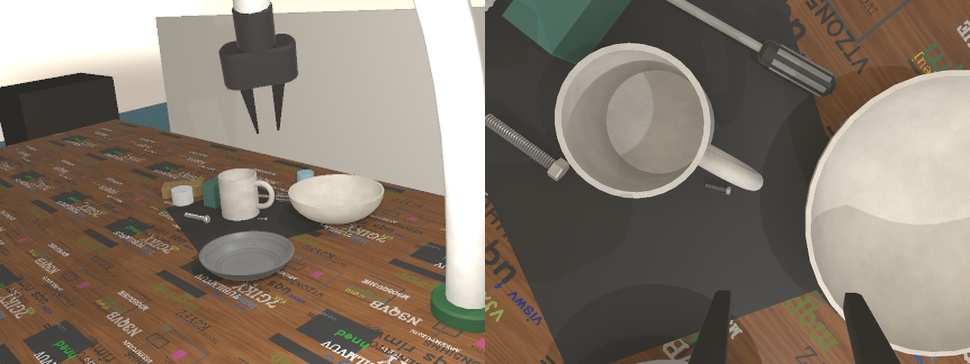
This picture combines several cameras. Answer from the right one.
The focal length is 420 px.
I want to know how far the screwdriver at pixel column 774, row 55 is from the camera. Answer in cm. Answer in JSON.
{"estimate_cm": 25.2}
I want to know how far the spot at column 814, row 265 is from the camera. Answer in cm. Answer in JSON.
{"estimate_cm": 23.5}
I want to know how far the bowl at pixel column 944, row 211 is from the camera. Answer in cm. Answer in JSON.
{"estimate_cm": 27.8}
